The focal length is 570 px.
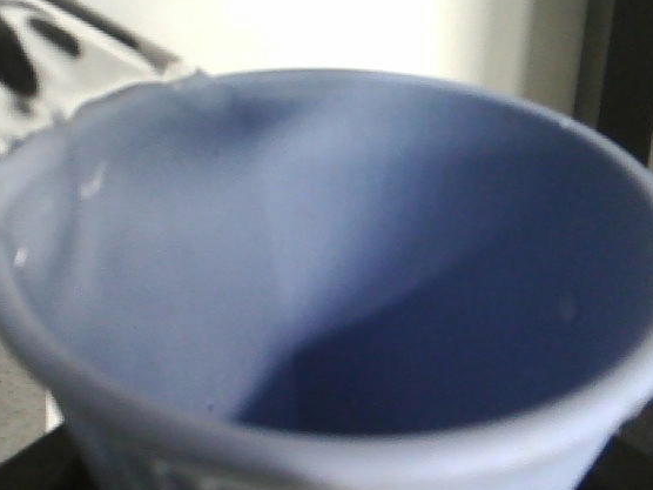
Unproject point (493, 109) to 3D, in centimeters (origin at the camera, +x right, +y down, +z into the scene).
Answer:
(2.9, -2.3, 9.9)

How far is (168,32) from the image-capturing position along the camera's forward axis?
1.091 feet

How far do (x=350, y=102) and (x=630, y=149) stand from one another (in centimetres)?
17.7

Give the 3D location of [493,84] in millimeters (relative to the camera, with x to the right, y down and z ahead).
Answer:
(88, -85, 305)

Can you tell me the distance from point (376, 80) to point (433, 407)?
7.0cm

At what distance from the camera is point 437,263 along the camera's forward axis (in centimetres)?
11.5

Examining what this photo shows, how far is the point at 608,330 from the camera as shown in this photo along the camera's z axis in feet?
0.262

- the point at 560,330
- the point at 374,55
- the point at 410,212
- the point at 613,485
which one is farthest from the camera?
the point at 374,55

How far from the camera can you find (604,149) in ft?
0.288

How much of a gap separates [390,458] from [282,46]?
0.303 metres

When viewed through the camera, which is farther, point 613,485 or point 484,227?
point 484,227

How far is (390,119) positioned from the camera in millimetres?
107

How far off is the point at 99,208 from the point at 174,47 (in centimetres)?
27.0

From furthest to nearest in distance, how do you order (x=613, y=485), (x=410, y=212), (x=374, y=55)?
(x=374, y=55) > (x=410, y=212) > (x=613, y=485)

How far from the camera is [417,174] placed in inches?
4.32

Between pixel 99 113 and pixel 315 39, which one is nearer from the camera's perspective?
pixel 99 113

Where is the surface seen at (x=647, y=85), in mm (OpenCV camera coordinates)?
(127, -63, 229)

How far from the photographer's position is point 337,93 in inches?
4.18

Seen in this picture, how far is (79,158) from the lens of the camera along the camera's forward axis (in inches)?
3.41

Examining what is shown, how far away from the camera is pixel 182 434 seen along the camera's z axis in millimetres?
51

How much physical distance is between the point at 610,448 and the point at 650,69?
0.198 meters

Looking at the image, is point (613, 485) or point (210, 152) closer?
point (613, 485)
